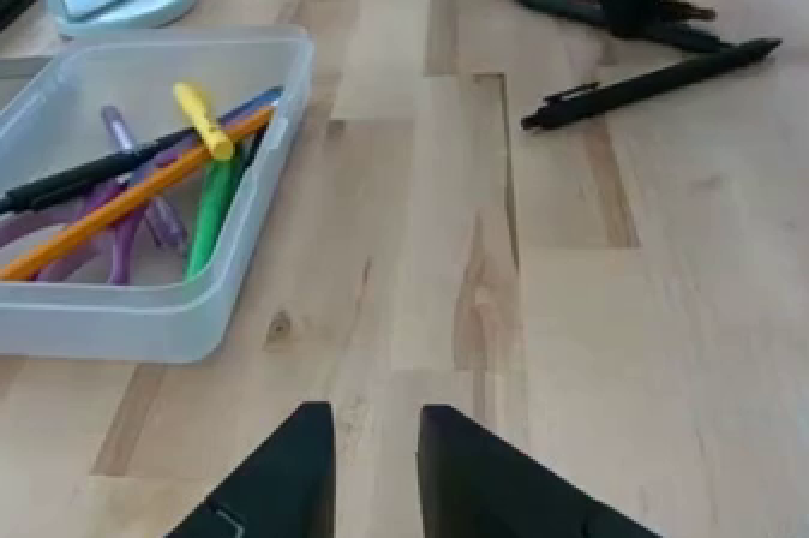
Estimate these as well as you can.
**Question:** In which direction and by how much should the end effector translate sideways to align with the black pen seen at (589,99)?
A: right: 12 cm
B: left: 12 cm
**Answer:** A

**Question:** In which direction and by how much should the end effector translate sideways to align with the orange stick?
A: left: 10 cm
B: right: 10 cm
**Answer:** A

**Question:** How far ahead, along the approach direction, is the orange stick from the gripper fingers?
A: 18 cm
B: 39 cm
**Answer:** A

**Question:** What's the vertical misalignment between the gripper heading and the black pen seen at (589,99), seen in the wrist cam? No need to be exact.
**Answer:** up: 2 cm

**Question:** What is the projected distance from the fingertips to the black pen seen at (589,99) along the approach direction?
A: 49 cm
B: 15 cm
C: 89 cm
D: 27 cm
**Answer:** D

